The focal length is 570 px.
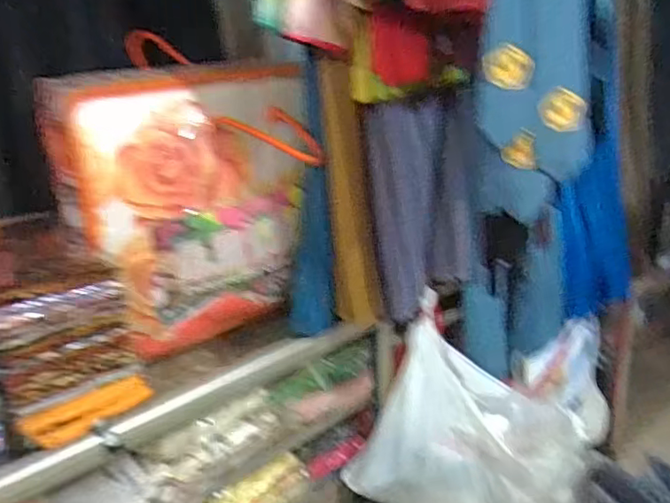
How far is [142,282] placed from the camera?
90.6 cm

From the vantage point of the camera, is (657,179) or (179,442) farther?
(657,179)

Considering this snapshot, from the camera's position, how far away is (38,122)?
0.919 metres

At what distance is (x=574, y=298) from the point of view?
1516mm

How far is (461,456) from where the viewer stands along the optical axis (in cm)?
112.1

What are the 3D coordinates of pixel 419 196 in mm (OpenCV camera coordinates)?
(149, -98, 1015)

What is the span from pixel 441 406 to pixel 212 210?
58.6 cm

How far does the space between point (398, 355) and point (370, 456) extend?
0.222 m

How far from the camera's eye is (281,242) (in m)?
1.006

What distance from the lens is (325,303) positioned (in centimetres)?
97.9

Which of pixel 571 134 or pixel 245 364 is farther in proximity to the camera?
pixel 245 364

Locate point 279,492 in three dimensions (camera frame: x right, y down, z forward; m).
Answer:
(-0.110, 0.481, 1.146)

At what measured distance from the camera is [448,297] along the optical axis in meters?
1.169

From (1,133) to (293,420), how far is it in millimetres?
726

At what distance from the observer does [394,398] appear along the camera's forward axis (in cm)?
115.8

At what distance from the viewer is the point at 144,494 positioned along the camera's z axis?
93.7 cm

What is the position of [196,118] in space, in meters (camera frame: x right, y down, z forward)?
(-0.215, -0.207, 0.893)

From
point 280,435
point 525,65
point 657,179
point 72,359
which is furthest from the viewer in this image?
point 657,179

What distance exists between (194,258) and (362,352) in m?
0.392

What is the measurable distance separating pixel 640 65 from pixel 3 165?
1.602m

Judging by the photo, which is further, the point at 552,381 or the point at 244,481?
the point at 552,381

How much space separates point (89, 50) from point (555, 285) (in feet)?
3.794

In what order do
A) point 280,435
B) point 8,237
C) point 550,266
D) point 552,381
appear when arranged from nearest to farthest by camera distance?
point 8,237
point 280,435
point 550,266
point 552,381
